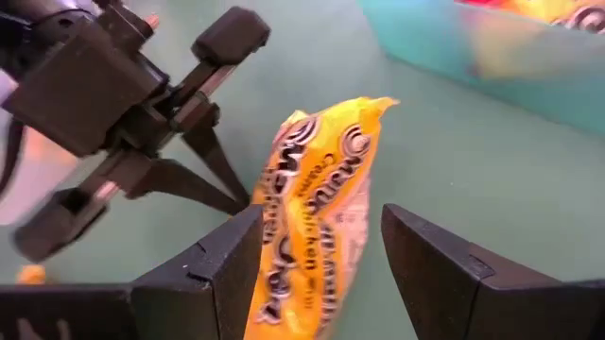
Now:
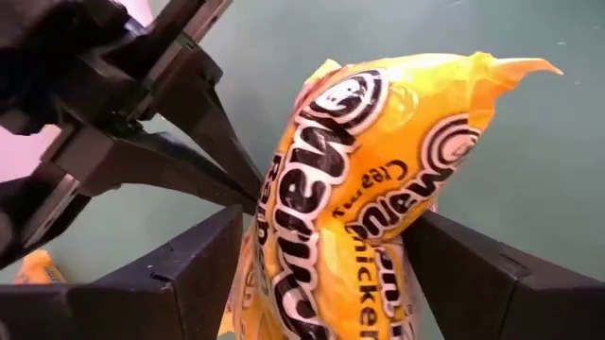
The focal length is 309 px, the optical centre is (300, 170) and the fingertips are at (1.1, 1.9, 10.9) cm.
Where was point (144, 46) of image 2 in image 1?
[175, 99]
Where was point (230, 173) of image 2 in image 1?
[226, 186]
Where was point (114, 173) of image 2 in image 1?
[149, 183]
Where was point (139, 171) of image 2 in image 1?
[166, 183]
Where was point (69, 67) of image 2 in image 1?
[133, 111]
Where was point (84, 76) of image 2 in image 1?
[141, 117]
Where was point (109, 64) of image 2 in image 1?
[156, 111]
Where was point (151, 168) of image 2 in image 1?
[174, 181]
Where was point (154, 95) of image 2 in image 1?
[175, 132]
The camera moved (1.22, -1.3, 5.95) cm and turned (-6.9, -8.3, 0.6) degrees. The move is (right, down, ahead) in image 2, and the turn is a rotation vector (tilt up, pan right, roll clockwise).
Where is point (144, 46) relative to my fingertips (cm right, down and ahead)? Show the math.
Match in image 1: (175, 99)
Lens distortion: small
Without the rotation = (175, 99) rotated by (6.9, 8.3, -0.6) degrees = (220, 64)
Shift in x = 220 - 144 = 76 px
Pixels from centre = 220 - 300 = -80 px
Depth = (focal length * move right - pixels from centre * move ahead) / shift = (309 * 1.22 - (-80) * 5.95) / 76 = (376.98 - (-476)) / 76 = 852.98 / 76 = 11.2 cm
Right of the camera = (x - centre x) * depth / focal length = (144 - 300) * 11.2 / 309 = -5.7 cm
Down from the camera = (y - centre y) * depth / focal length = (46 - 170) * 11.2 / 309 = -4.5 cm
From the fingertips = (right, down, depth) - fingertips = (-5.7, -4.5, 11.2) - (1.1, 1.9, 10.9) = (-6.8, -6.4, 0.3) cm
Between the fingers? no
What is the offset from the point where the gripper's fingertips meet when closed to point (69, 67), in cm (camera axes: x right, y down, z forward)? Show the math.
Match in image 1: (133, 111)
Lens distortion: small
Without the rotation = (133, 111) rotated by (6.9, 8.3, -0.6) degrees = (182, 78)
Shift in x = 182 - 69 = 113 px
Pixels from centre = 182 - 300 = -118 px
Depth = (focal length * move right - pixels from centre * move ahead) / shift = (309 * 1.22 - (-118) * 5.95) / 113 = (376.98 - (-702.1)) / 113 = 1079.08 / 113 = 9.5 cm
Right of the camera: about -7.3 cm
Down from the camera: about -3.2 cm
From the fingertips = (right, down, depth) - fingertips = (-7.3, -3.2, 9.5) - (1.1, 1.9, 10.9) = (-8.4, -5.1, -1.4) cm
Between the fingers? no
